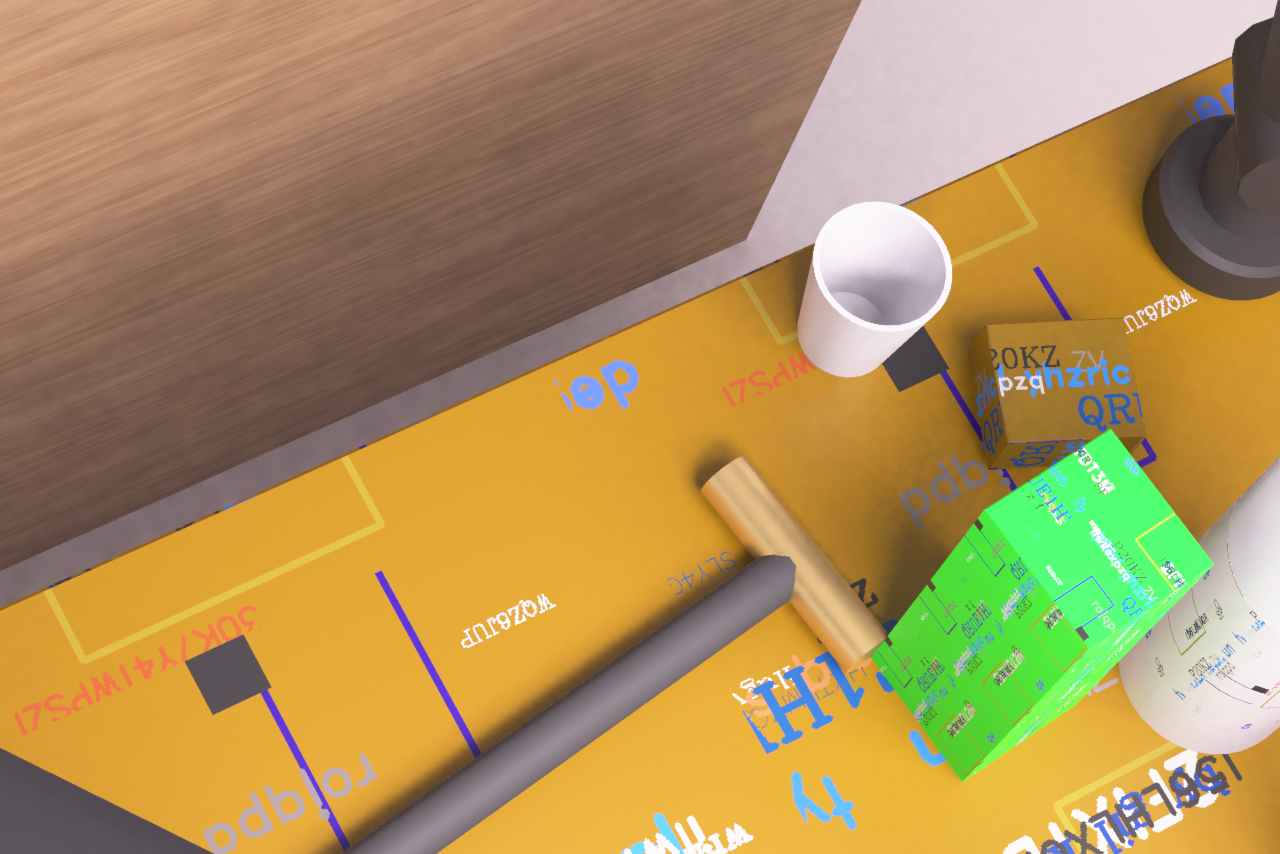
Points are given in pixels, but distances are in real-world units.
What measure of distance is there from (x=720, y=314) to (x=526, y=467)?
0.13 metres

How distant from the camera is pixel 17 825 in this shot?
84.7cm

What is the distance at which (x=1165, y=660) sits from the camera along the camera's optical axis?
1535 mm

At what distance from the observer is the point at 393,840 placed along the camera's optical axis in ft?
4.82

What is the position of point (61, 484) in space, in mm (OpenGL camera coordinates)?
(-396, -39, -2284)

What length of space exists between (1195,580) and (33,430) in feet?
3.23

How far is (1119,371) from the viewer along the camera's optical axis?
161.1 centimetres

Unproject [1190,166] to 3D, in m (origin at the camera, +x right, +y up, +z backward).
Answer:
(0.275, 0.130, -1.662)

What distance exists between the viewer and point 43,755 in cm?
148.1

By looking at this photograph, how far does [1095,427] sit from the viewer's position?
1.60 meters

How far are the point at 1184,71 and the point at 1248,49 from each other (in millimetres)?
1150

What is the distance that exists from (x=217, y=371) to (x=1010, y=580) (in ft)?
3.13

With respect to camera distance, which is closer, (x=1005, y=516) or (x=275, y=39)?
(x=1005, y=516)

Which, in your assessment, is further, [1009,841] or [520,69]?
[520,69]

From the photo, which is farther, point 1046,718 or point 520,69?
point 520,69

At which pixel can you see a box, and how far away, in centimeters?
(1053, 389), 160.1 centimeters

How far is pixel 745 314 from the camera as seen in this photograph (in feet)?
5.33

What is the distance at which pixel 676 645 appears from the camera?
1.53 m
